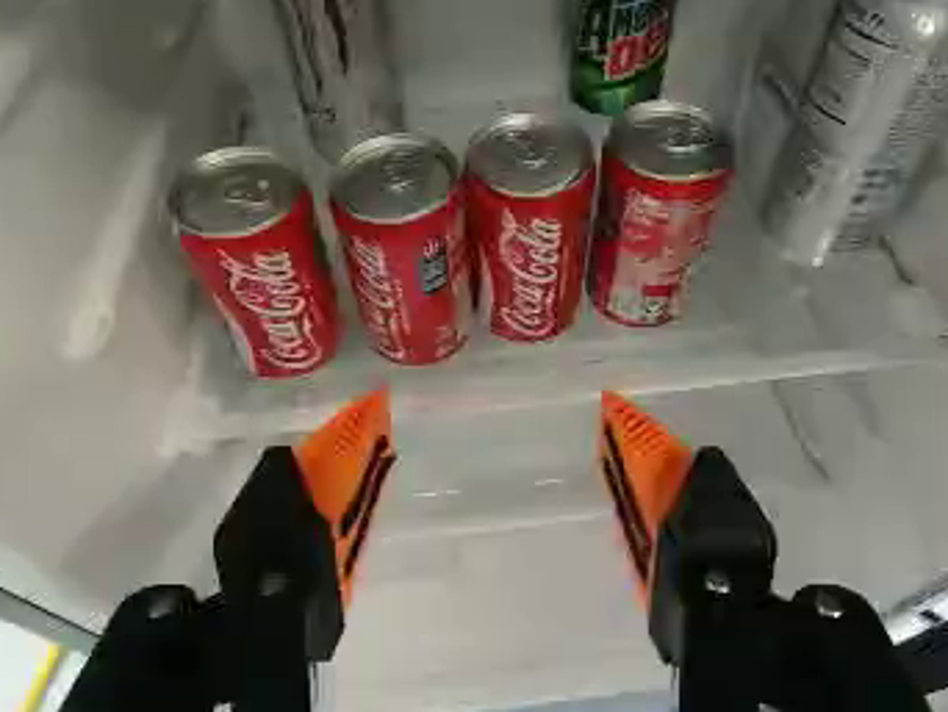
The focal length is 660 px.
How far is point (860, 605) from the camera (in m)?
0.12
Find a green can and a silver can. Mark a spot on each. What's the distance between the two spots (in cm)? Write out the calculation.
Green can: at (627, 9), depth: about 39.7 cm
Silver can: at (331, 31), depth: about 36.0 cm
Offset in the image plane: about 17.1 cm
Depth offset = 39.7 - 36.0 = 3.7 cm
Straight-line distance = sqrt(offset in the image plane^2 + depth offset^2) = sqrt(17.1^2 + 3.7^2) = 17.5 cm
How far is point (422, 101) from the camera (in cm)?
48.4
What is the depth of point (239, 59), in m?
0.44
